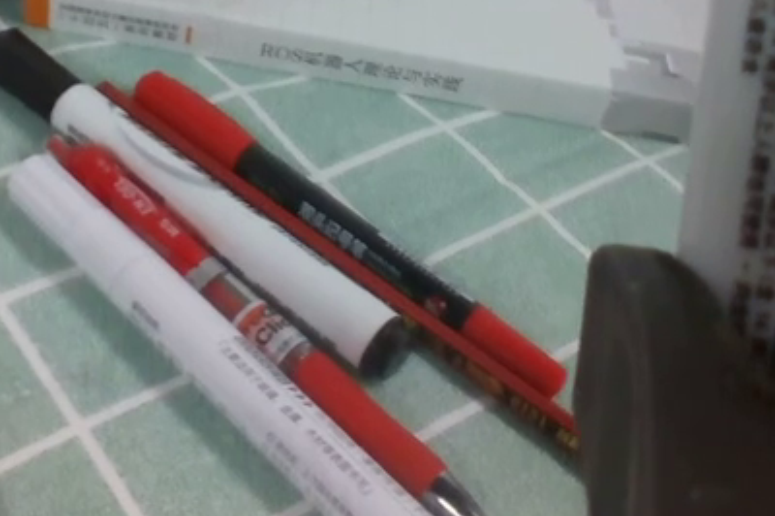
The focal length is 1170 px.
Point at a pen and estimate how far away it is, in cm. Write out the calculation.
Location: (171, 101)
Edges: (142, 80), (562, 385)
Size in the image = sqrt((562 - 142)^2 + (385 - 80)^2) = 519 px
Physical size: about 14.2 cm
Distance from the camera = focal length * physical size / size in the image = 1170 * 14.2 / 519 = 32.0 cm
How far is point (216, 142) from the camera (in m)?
0.323
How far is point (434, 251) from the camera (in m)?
0.312
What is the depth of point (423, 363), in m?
0.282
